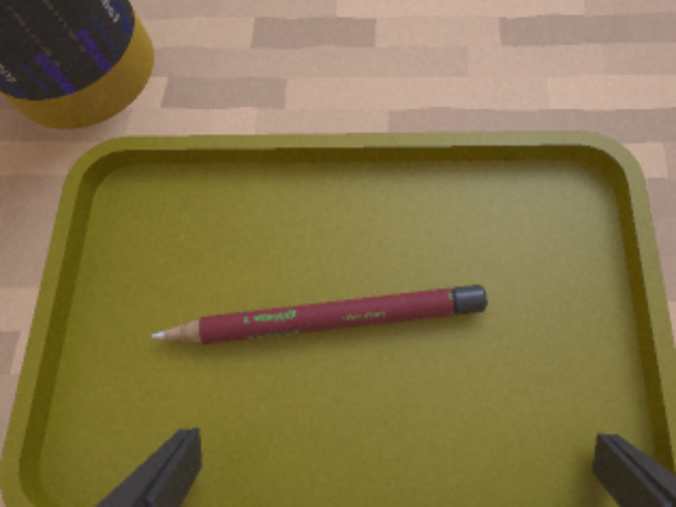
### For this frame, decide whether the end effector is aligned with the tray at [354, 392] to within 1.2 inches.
yes

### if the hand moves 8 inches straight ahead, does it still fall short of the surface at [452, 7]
no

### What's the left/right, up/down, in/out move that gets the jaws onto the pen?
The TCP reaches the pen after a tool-frame translation of 0.7 inches left, 1.2 inches up and 0.7 inches forward.

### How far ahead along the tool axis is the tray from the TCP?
For the fingertips to be even with the tray, the arm must advance 0.5 inches.

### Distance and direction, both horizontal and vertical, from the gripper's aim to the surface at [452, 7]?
Aiming the tool tip at the surface at [452, 7] without moving forward requires 0.9 inches right and 5.0 inches up.

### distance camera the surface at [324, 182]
The estimated depth of the surface at [324, 182] from the camera is 6.1 inches.

